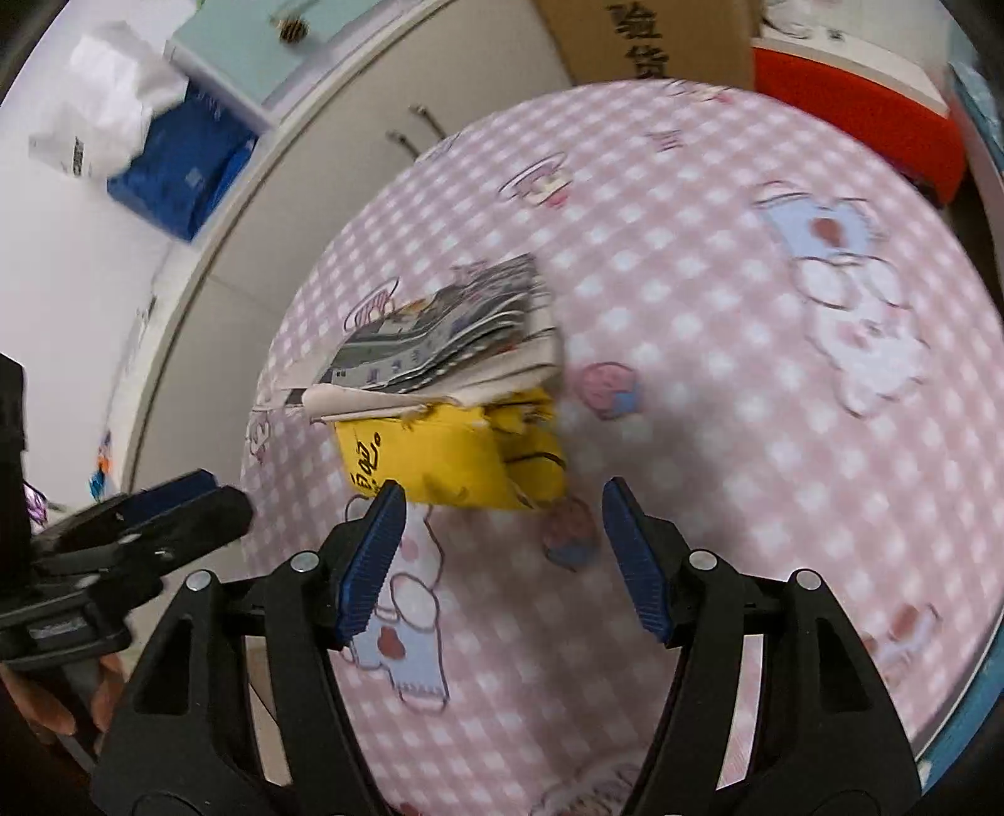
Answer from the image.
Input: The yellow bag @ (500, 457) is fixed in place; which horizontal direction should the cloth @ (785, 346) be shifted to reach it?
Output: Left.
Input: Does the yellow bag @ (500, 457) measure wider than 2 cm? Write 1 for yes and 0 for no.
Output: 1
